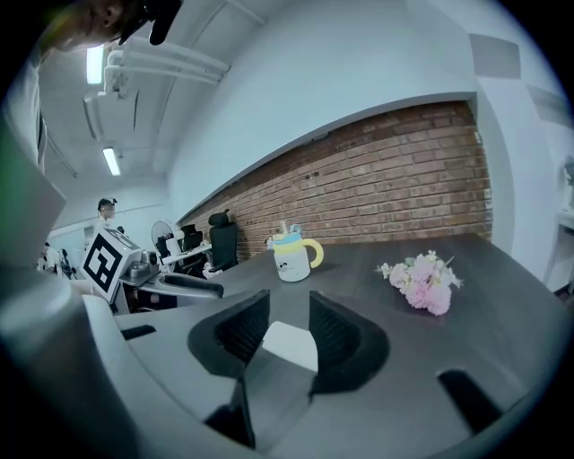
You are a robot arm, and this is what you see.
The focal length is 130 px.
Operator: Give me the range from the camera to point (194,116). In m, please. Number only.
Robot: 1.50
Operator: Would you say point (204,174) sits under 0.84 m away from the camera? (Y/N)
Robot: N
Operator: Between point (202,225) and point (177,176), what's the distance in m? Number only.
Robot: 1.44
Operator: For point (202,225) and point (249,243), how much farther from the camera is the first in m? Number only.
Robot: 0.81
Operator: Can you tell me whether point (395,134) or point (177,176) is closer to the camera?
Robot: point (395,134)
